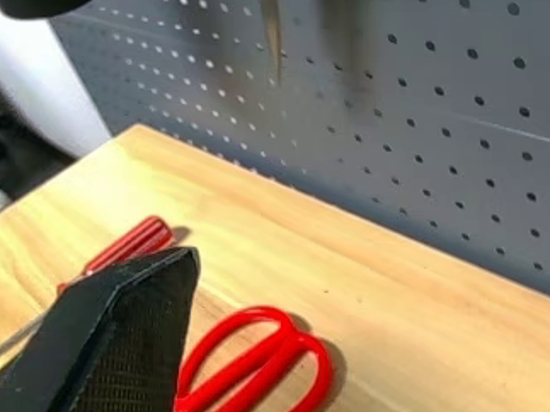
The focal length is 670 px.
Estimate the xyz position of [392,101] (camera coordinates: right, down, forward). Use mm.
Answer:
(66, -58, 369)

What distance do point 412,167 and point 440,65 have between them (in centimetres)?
8.5

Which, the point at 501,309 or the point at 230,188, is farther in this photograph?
the point at 230,188

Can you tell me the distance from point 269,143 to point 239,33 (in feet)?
0.320

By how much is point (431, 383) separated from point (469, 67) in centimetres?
15.6

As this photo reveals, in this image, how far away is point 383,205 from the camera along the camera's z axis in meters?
0.441

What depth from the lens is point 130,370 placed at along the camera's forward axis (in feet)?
0.254

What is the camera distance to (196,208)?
52.0cm

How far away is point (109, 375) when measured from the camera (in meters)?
0.072

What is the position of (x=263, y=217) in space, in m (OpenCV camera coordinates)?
(-0.007, 0.008, 0.483)

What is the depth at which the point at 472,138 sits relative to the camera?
33.9 cm

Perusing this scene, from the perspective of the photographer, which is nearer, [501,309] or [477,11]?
[477,11]

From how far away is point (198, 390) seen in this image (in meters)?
0.364

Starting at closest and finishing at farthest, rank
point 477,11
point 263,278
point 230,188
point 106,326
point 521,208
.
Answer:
point 106,326 < point 477,11 < point 521,208 < point 263,278 < point 230,188

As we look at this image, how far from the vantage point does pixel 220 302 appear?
0.426 metres

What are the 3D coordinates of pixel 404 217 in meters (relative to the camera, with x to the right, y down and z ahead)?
(0.085, 0.007, 0.432)

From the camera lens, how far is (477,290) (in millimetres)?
362

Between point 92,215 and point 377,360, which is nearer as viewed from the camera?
point 377,360

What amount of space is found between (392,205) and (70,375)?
14.96 inches

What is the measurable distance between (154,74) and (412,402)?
0.391 metres

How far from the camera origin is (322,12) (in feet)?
1.198

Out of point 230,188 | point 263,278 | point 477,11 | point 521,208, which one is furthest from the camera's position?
point 230,188

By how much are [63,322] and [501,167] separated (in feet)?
0.978
